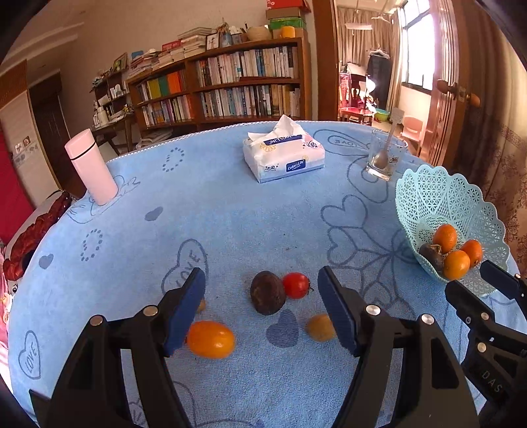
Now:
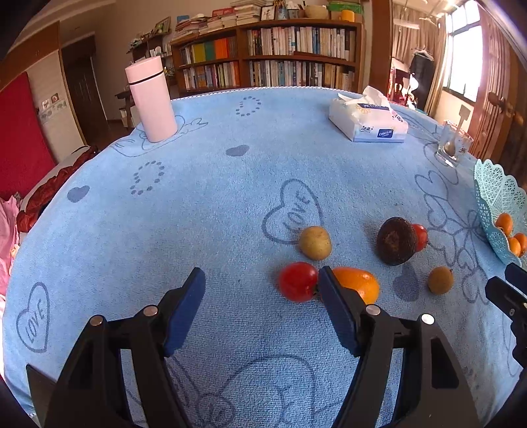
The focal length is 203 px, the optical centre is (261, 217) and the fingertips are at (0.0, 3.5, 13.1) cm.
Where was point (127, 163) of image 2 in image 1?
[79, 230]
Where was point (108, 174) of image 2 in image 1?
[65, 242]
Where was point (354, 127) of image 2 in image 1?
[257, 169]
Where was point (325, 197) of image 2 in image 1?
[214, 253]
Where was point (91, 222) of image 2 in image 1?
[57, 283]
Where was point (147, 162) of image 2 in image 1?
[92, 230]
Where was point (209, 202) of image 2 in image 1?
[129, 266]
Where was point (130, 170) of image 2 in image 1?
[81, 237]
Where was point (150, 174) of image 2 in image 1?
[93, 242]
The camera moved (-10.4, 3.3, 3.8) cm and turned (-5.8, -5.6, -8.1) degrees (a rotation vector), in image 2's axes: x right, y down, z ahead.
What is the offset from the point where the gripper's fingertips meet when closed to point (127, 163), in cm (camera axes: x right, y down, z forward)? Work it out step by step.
Same point in image 1: (79, 230)
Lens distortion: too large to triangulate
Depth ≈ 25.5 cm
Right of the camera ≈ -20.5 cm
Down from the camera ≈ -8.3 cm
Offset = (right, down, depth) - fingertips = (-20.5, -8.3, 25.5) - (0.0, 3.5, 13.1) = (-20.5, -11.8, 12.4) cm
Would the fingertips close on that exact spot? no
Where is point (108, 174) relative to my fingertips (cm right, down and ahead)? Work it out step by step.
Same point in image 1: (65, 242)
Lens distortion: too large to triangulate
Depth ≈ 22.3 cm
Right of the camera ≈ -21.6 cm
Down from the camera ≈ -6.0 cm
Offset = (right, down, depth) - fingertips = (-21.6, -6.0, 22.3) - (0.0, 3.5, 13.1) = (-21.6, -9.5, 9.2) cm
Would the fingertips close on that exact spot? no
